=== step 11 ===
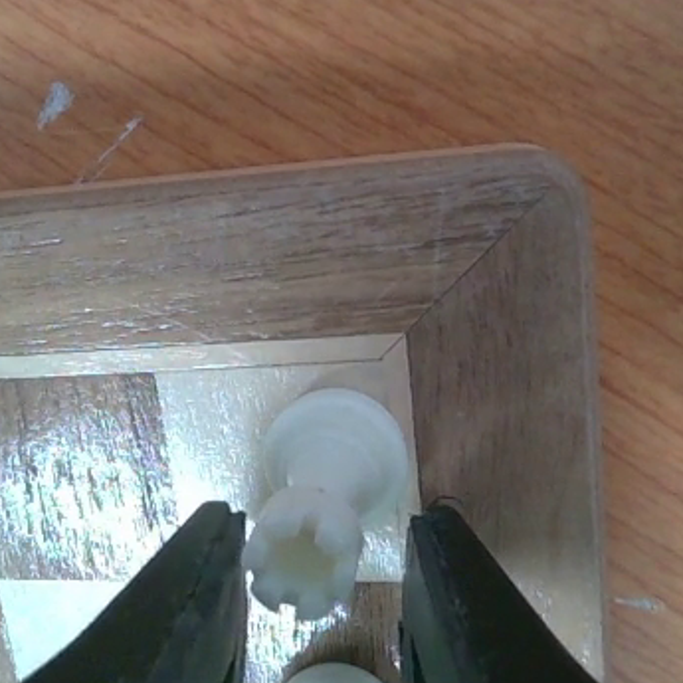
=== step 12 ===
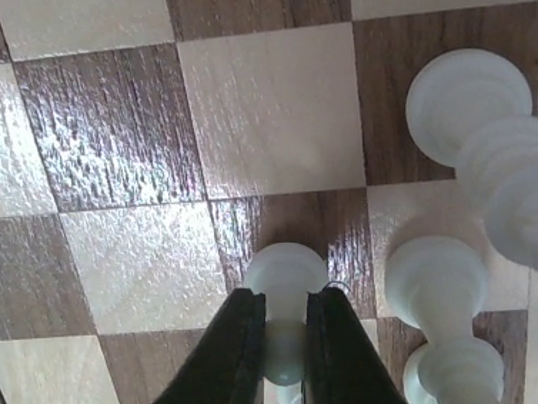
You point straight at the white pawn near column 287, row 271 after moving 0.0 cm to the left and 0.6 cm up.
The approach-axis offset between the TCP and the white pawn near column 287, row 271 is 0.6 cm.
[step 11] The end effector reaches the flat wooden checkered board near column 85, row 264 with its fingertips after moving 3.2 cm to the left, 2.9 cm up and 1.9 cm forward.
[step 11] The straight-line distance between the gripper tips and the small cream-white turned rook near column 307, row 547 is 2.4 cm.
